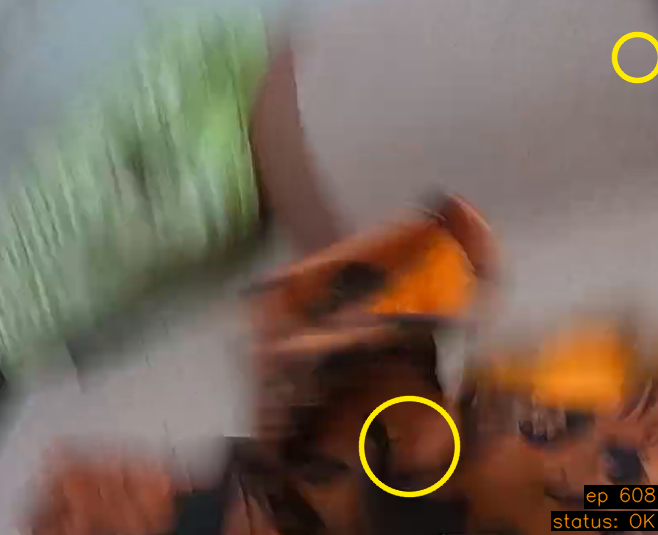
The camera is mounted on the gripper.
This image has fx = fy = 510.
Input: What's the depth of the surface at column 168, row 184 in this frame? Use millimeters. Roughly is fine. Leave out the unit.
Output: 474
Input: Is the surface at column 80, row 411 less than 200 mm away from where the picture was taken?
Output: no
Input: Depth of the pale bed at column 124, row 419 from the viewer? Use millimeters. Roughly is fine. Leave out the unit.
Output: 503
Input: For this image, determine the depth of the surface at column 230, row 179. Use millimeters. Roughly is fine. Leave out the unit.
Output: 508
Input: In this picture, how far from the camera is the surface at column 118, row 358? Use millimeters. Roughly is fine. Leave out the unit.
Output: 604
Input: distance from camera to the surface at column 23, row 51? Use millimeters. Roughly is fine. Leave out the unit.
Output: 772
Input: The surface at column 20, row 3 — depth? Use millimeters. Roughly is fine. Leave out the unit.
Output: 708
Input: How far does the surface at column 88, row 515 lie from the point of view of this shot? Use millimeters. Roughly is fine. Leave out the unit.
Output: 411
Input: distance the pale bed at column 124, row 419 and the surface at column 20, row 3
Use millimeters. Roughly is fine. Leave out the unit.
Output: 741
